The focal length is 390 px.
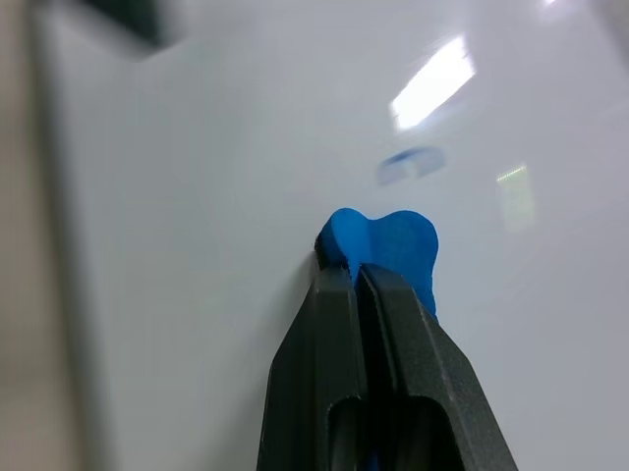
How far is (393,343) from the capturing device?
6.5 centimetres

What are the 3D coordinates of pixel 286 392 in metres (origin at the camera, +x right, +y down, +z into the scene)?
(-0.004, 0.025, 0.061)

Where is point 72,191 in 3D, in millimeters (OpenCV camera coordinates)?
(-76, -14, 123)

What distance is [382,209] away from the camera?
0.408ft

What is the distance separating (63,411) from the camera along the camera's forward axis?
0.104 meters

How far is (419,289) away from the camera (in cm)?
10.9

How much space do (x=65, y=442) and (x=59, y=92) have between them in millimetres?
109

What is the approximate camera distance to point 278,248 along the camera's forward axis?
0.115 m

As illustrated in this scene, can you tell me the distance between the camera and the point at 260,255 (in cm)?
11.4

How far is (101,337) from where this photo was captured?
0.109 metres

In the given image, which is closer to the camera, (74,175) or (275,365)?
(275,365)

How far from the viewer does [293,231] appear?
4.64 inches

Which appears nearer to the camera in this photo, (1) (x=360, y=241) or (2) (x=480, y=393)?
(2) (x=480, y=393)

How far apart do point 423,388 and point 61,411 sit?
0.324 ft

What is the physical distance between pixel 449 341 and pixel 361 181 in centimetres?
6.9

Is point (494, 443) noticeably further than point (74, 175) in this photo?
No

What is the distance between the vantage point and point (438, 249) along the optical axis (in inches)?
4.89

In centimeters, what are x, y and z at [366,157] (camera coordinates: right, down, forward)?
(1.9, -2.6, 12.7)

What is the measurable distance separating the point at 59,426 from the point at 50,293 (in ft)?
0.123

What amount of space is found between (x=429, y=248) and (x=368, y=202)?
2.5cm

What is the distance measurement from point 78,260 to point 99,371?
3.4 centimetres
